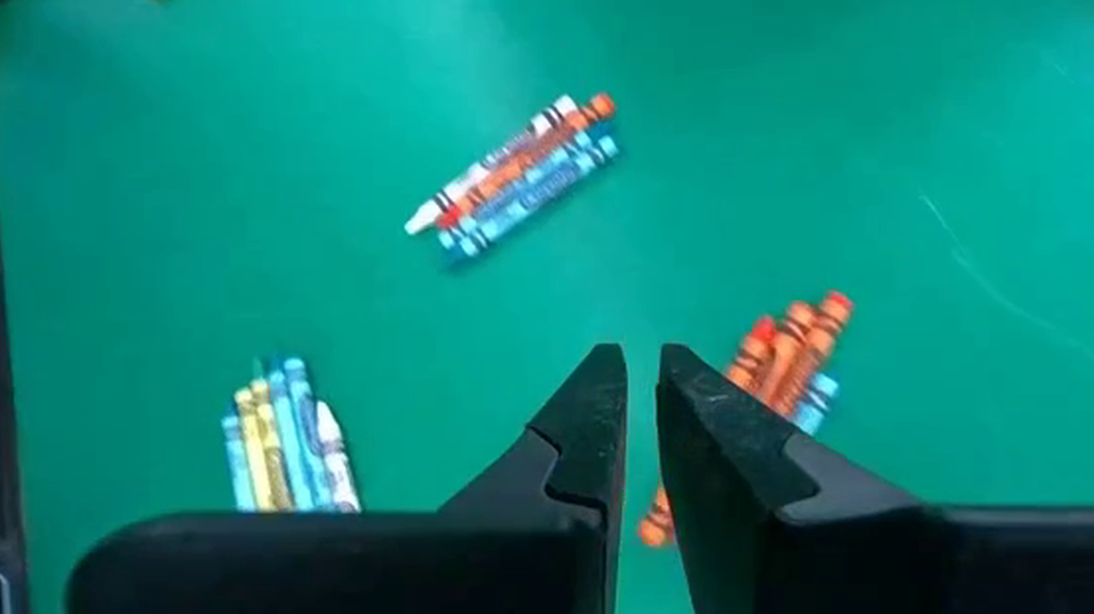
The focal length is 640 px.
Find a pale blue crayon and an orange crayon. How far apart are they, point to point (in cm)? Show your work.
Pale blue crayon: pixel (579, 164), depth ≈ 26.5 cm
Orange crayon: pixel (597, 111), depth ≈ 27.3 cm
Gap across the image ≈ 2.5 cm
Depth gap = 27.3 - 26.5 = 0.8 cm
Straight-line distance = sqrt(gap across the image^2 + depth gap^2) = sqrt(2.5^2 + 0.8^2) = 2.6 cm
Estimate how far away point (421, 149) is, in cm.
30.2
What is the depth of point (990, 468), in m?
0.198
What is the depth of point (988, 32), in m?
0.237
